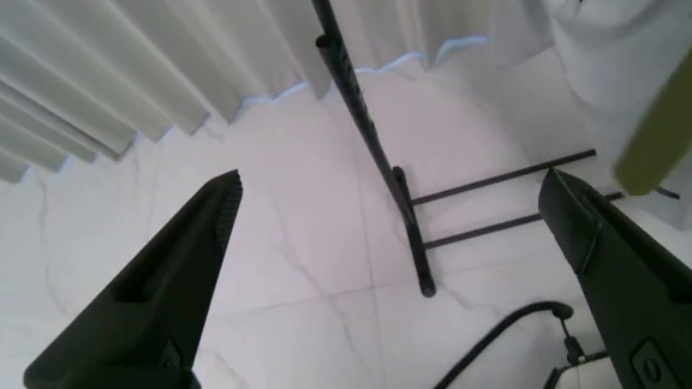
Q1. Given the spot at pixel column 379, row 85 and the spot at pixel column 137, row 1, return the one closer to the camera.
A1. The spot at pixel column 137, row 1, it seems.

Q2. Given the spot at pixel column 350, row 180 and the spot at pixel column 347, row 372, return the one closer to the camera.
A2. The spot at pixel column 347, row 372, it seems.

Q3. Given the spot at pixel column 525, row 222 and the spot at pixel column 99, row 112, return the one closer to the camera.
A3. The spot at pixel column 525, row 222, it seems.

Q4. Give me the depth of the spot at pixel column 364, row 309.
A4. Roughly 109.7 cm from the viewpoint.

Q5. What's the length of the vector from the spot at pixel column 99, row 112 to the spot at pixel column 364, row 309?
A5. I'd say 120.2 cm.

Q6. what's the real distance the spot at pixel column 347, row 372 to the spot at pixel column 137, row 1
A6. About 117.9 cm.

